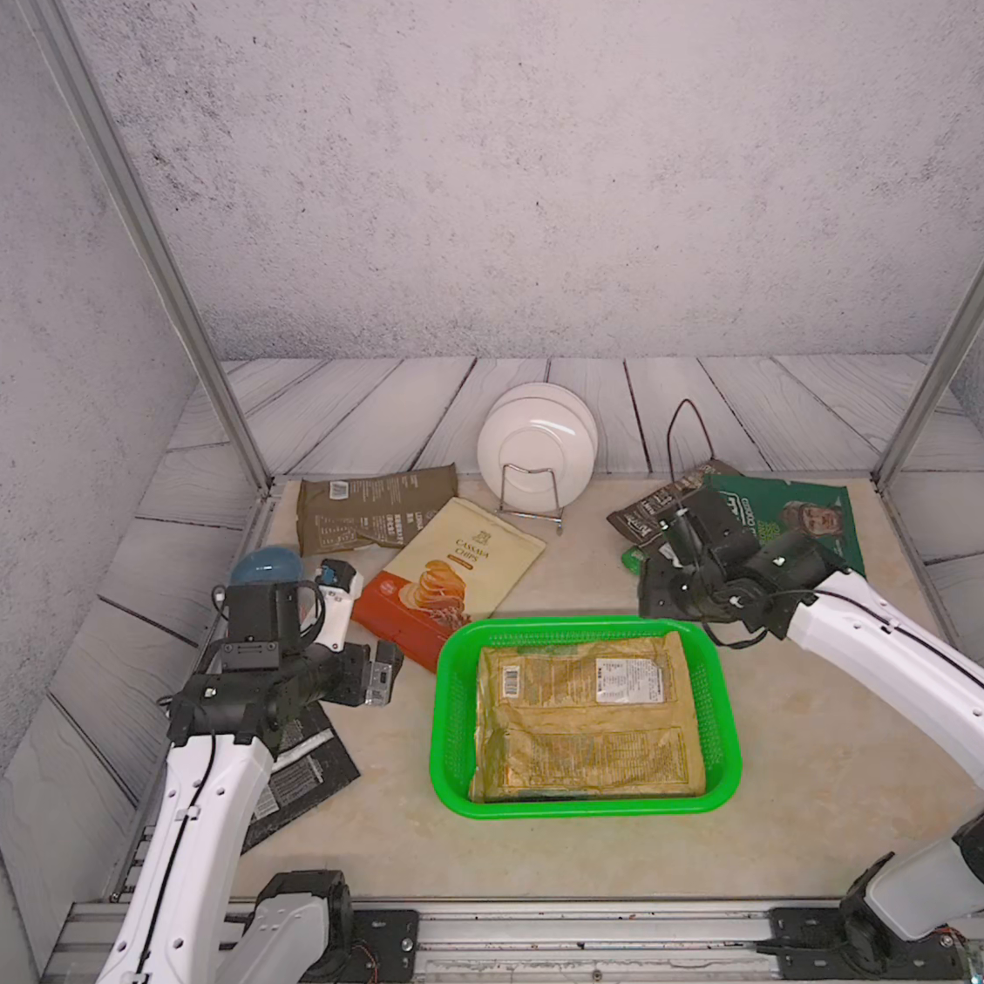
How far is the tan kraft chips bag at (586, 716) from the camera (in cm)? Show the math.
Edge pixels: (474, 720), (697, 713)
Actual span ≈ 29.8 cm
Span in the image = sqrt((697 - 474)^2 + (720 - 713)^2) = 223 px
Focal length ≈ 660 px
Distance = focal length * actual span / span in the image = 660 * 29.8 / 223 = 88.2 cm
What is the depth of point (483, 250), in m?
0.946
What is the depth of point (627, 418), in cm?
116.4
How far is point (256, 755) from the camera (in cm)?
49.5
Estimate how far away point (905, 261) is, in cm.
96.2
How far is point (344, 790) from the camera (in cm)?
86.2
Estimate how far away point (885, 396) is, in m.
1.140
